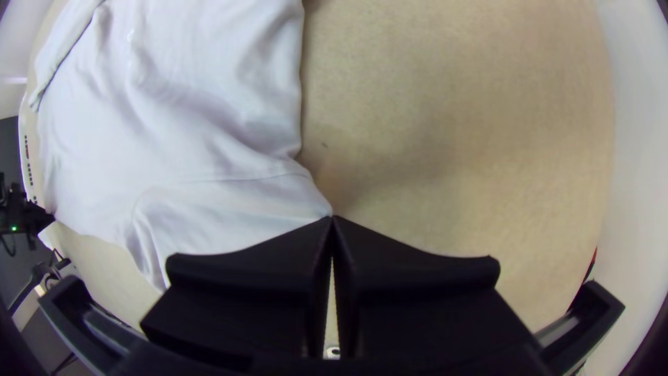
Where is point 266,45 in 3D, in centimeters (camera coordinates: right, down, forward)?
(-4.0, -6.6, 12.3)

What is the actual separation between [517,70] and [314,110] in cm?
13.5

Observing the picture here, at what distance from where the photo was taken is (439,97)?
12.5 centimetres

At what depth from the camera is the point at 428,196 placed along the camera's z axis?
13.7cm

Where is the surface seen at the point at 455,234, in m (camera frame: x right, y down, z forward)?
(0.081, 0.050, 0.140)

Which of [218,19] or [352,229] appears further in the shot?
[218,19]

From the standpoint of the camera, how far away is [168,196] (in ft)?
0.462

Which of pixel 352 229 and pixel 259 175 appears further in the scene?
pixel 259 175

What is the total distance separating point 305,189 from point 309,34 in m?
0.088

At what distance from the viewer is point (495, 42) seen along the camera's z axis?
113 millimetres

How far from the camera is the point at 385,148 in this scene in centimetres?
13.3

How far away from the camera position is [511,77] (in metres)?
0.116

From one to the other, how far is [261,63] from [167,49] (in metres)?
0.088

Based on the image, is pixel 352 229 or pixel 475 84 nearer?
pixel 352 229

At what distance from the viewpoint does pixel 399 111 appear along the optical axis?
12.9 cm

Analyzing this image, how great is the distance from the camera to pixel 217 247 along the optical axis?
0.454 ft

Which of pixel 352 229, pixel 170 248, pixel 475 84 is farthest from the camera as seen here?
pixel 170 248

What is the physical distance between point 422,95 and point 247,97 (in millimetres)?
98

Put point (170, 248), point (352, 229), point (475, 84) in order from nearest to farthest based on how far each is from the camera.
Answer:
point (352, 229) → point (475, 84) → point (170, 248)

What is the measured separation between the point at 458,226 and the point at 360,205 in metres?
0.069

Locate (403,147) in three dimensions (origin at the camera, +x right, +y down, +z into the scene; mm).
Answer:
(39, -7, 132)

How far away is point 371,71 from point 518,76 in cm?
10.0

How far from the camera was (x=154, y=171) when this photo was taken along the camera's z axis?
14.1 cm
